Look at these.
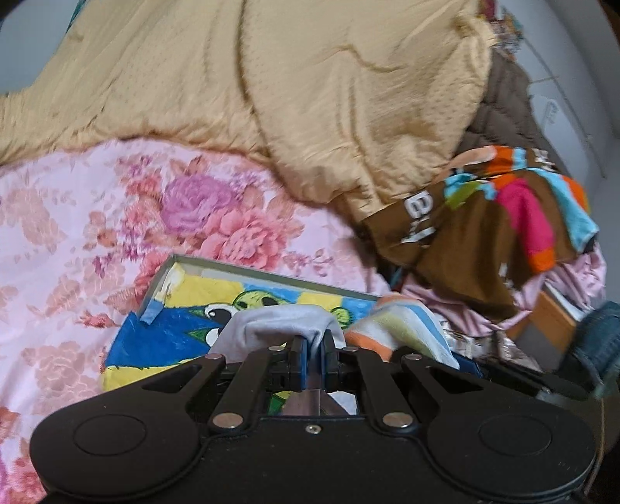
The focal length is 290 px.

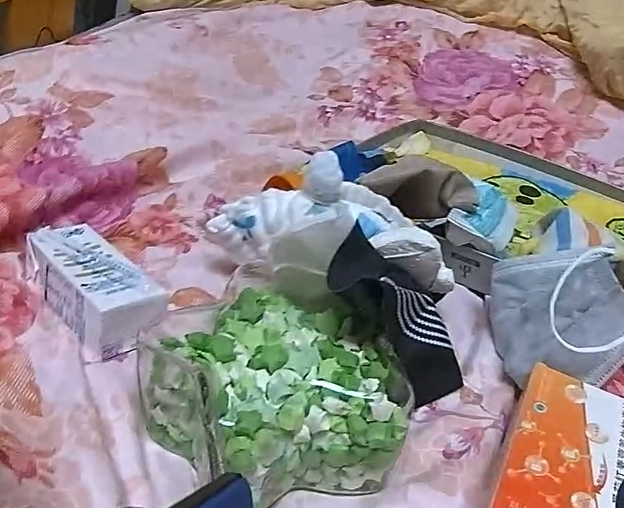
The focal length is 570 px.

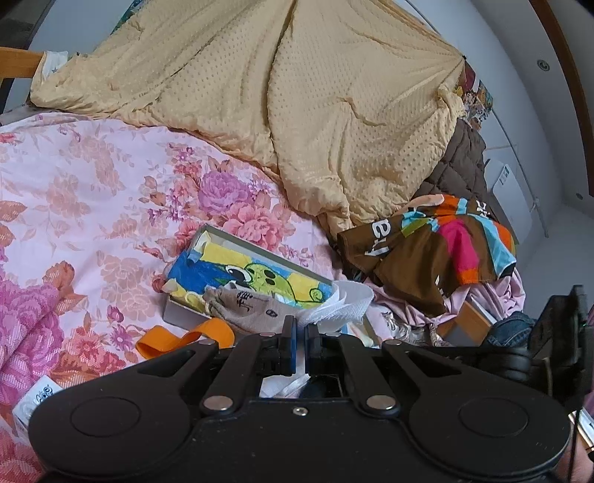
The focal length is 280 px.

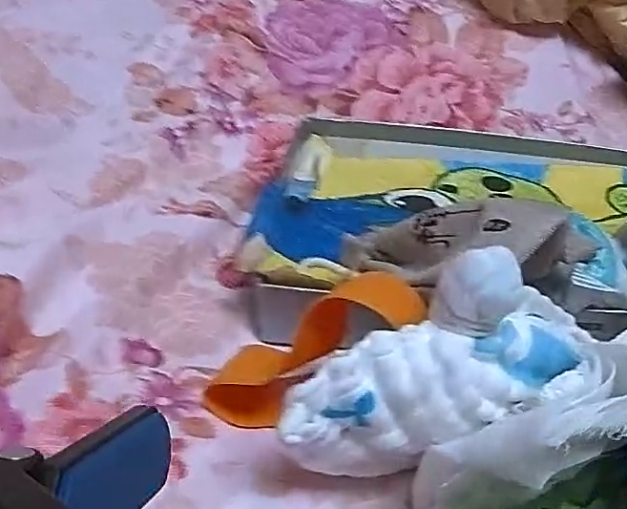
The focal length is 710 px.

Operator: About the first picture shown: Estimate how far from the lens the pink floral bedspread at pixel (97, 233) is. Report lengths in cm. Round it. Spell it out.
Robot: thirty-three centimetres
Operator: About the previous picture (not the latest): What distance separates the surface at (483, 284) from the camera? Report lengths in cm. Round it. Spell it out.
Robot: sixty centimetres
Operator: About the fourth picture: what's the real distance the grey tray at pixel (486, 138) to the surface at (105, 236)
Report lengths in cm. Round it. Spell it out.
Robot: thirty-two centimetres
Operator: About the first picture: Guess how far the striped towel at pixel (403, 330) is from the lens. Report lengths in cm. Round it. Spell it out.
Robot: nineteen centimetres
